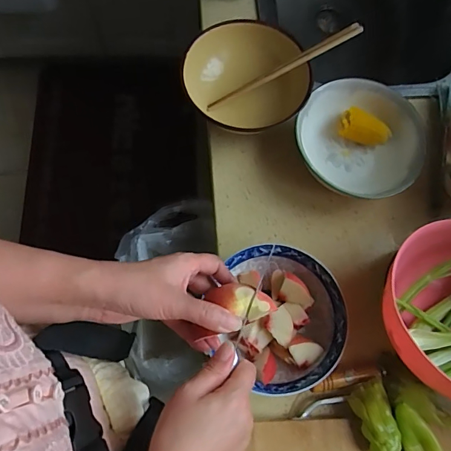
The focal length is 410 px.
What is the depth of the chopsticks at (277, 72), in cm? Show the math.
Opposite edges: (208, 110), (362, 25)
True size ≈ 25.1 cm
Size in the image = √((362 − 208)² + (110 − 25)²) = 176 px
Distance = focal length × true size ÷ size in the image = 410 × 25.1 ÷ 176 = 58.5 cm
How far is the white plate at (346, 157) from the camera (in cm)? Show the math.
Opposite edges: (295, 136), (425, 136)
True size ≈ 19.0 cm
Size in the image = 425 − 295 = 130 px
Distance = focal length × true size ÷ size in the image = 410 × 19.0 ÷ 130 = 59.9 cm
